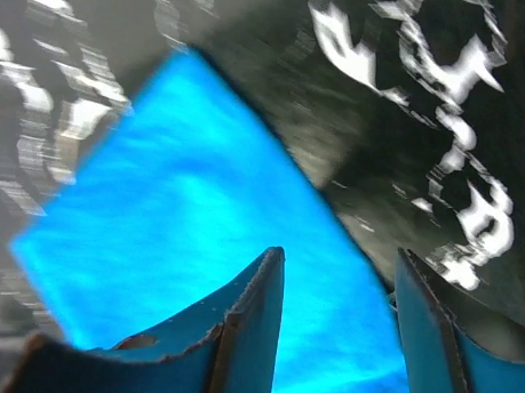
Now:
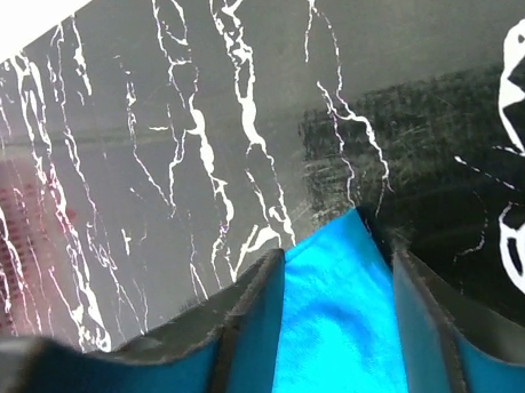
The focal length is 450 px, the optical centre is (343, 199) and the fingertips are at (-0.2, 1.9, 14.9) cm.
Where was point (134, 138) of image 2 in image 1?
out of view
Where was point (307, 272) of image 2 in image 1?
[153, 133]
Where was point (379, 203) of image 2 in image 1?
[210, 34]
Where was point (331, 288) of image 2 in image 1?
[184, 142]
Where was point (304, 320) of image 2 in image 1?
[160, 183]
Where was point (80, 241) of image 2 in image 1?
out of view
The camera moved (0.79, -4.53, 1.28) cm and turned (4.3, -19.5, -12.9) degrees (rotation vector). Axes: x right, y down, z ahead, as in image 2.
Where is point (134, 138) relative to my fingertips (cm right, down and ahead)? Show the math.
Same point in image 1: out of view, so can't triangulate
Depth ≈ 23.4 cm
Right of the camera = (x - centre x) · depth / focal length = (134 - 343) · 23.4 / 450 = -10.9 cm
Down from the camera = (y - centre y) · depth / focal length = (138 - 199) · 23.4 / 450 = -3.2 cm
Offset = (right, down, depth) - fingertips = (-10.9, -3.2, 23.4) - (-0.2, 1.9, 14.9) = (-10.7, -5.1, 8.5) cm
Between the fingers? no
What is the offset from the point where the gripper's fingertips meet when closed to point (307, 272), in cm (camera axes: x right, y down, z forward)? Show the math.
Same point in image 1: (153, 133)
Lens distortion: small
Corrected for the turn = (153, 133) rotated by (-4.3, 19.5, 12.9) degrees = (330, 150)
Parallax in y = 150 - 272 = -122 px
Pixels from centre = 150 - 199 = -49 px
Depth = (focal length · move down - pixels from centre · move ahead) / parallax = (450 · (-4.53) - (-49) · 1.28) / (-122) = (-2038.5 - (-62.72)) / (-122) = -1975.78 / (-122) = 16.2 cm
Right of the camera = (x - centre x) · depth / focal length = (307 - 343) · 16.2 / 450 = -1.3 cm
Down from the camera = (y - centre y) · depth / focal length = (272 - 199) · 16.2 / 450 = 2.6 cm
Offset = (right, down, depth) - fingertips = (-1.3, 2.6, 16.2) - (-0.2, 1.9, 14.9) = (-1.1, 0.7, 1.3) cm
Between the fingers? maybe
